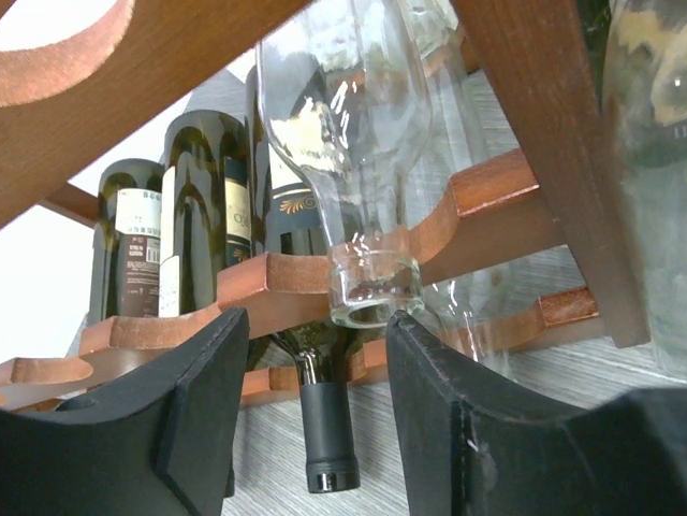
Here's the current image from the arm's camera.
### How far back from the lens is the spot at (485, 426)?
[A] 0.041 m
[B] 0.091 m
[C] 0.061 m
[C] 0.061 m

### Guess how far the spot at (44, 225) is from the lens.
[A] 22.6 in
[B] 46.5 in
[A] 22.6 in

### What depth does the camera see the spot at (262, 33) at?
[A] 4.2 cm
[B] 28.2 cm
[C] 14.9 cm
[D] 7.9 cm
[D] 7.9 cm

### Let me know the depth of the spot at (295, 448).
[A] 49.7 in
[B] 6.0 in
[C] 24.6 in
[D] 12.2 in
[D] 12.2 in

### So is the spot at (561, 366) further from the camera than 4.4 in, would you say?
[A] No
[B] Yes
[B] Yes

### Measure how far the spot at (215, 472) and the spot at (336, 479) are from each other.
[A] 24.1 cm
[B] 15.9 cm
[B] 15.9 cm

